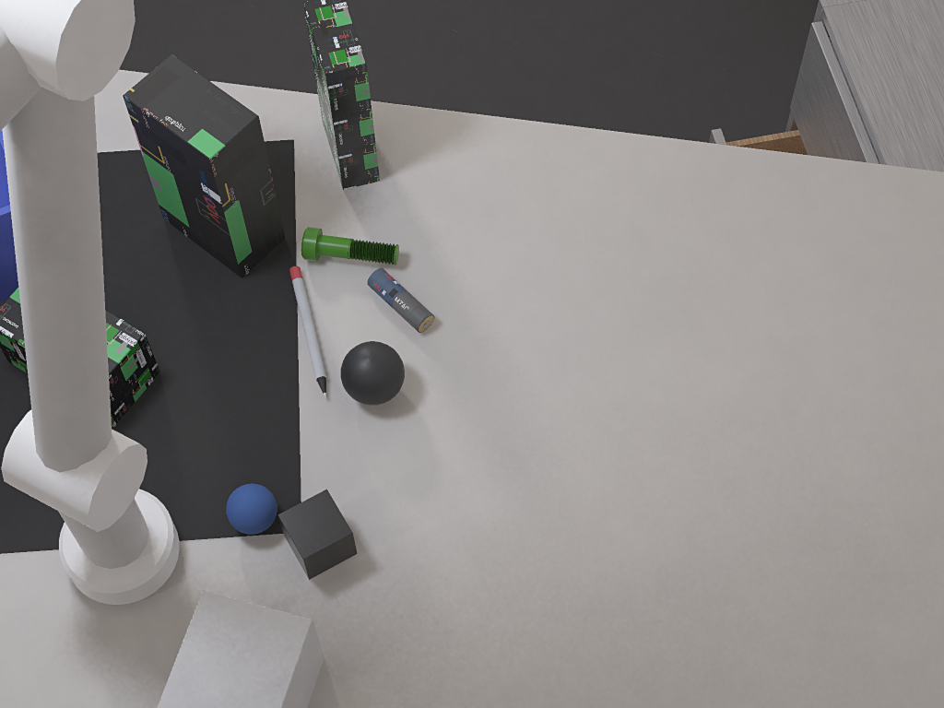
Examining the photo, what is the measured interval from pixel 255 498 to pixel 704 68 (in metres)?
1.632

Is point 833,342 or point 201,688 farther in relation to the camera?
point 833,342

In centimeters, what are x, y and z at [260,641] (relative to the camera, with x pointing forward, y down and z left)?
(122.1, 22.0, 16.2)

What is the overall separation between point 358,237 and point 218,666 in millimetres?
466

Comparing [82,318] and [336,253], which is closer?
[82,318]

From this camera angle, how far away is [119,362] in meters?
1.365

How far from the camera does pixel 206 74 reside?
2.744 metres

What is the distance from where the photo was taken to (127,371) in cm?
138.6

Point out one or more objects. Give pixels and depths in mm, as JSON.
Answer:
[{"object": "ball", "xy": [251, 509], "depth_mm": 1330}]

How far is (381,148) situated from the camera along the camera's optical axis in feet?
5.118

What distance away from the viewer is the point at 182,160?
4.501 feet

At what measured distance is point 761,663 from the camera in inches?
51.25

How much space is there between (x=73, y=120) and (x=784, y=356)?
2.400ft

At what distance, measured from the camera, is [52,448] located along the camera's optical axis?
1.150 metres

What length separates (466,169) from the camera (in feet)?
5.074

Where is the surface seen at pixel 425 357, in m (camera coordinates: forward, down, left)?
(1.446, 0.003, 0.042)

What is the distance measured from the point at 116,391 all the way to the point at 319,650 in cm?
29.7

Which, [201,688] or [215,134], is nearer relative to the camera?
[201,688]
